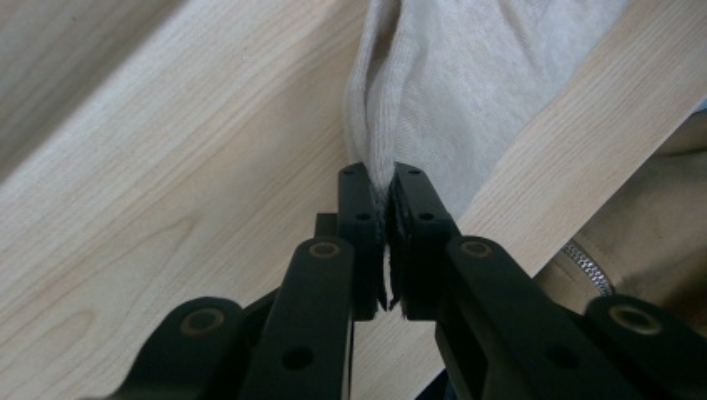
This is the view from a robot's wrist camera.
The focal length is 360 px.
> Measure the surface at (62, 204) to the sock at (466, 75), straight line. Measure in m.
0.144
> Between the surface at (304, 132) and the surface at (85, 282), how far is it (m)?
0.092
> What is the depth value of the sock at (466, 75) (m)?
0.129
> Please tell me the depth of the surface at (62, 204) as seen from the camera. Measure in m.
0.118
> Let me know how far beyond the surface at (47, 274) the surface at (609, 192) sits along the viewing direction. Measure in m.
0.049
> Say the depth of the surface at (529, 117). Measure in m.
0.149
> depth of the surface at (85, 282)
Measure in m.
0.123
